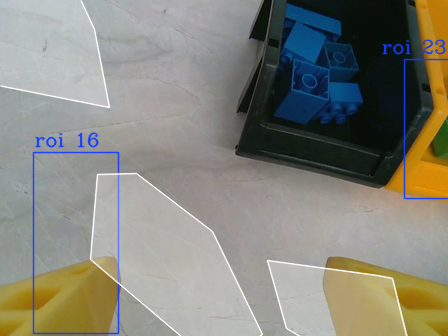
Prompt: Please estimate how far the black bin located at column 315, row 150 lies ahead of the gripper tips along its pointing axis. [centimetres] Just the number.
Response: 11.6

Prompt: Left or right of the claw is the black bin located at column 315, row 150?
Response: right

